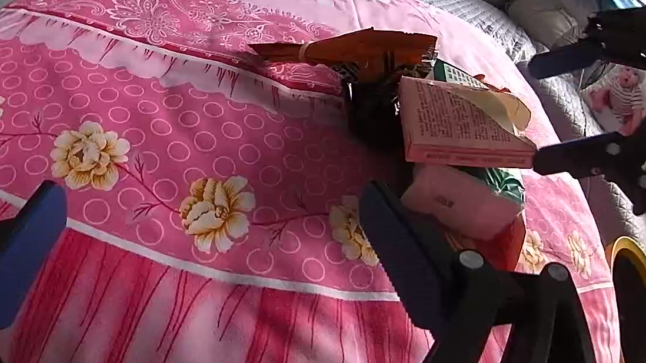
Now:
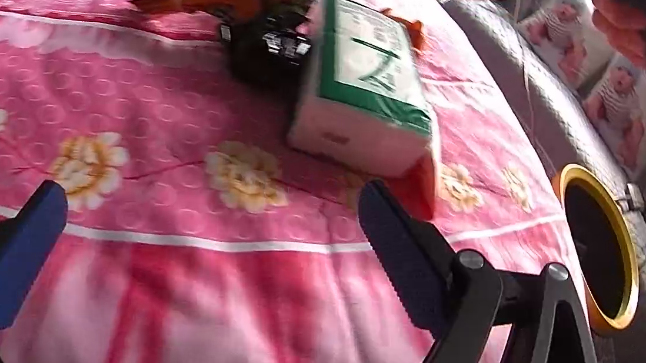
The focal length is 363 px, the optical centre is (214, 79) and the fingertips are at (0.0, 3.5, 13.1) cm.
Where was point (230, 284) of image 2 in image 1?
[348, 330]
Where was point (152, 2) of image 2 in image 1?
[273, 49]
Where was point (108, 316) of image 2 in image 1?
[235, 354]
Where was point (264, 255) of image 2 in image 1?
[377, 305]
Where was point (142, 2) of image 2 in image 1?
[262, 47]
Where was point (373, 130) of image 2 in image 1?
[477, 196]
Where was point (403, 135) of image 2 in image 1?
[501, 202]
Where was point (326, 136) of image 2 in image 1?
[437, 199]
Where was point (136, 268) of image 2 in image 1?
[264, 311]
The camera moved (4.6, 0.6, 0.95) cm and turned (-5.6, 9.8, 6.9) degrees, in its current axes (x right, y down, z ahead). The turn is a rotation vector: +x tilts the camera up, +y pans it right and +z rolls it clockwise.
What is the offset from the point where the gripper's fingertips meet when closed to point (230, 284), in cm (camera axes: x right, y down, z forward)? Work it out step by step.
Match in image 1: (348, 330)
Lens distortion: too large to triangulate
Estimated depth ≈ 14.9 cm
Right of the camera ≈ 0.8 cm
Down from the camera ≈ 9.5 cm
From the fingertips = (right, down, depth) - fingertips = (0.8, 9.5, 14.9) - (0.0, 3.5, 13.1) = (0.8, 6.0, 1.8) cm
Between the fingers? no
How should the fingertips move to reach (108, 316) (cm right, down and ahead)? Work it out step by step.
Match in image 1: (235, 354)
Lens distortion: too large to triangulate
Estimated depth ≈ 12.5 cm
Right of the camera ≈ -4.5 cm
Down from the camera ≈ 10.1 cm
From the fingertips = (right, down, depth) - fingertips = (-4.5, 10.1, 12.5) - (0.0, 3.5, 13.1) = (-4.5, 6.6, -0.6) cm
Between the fingers? no
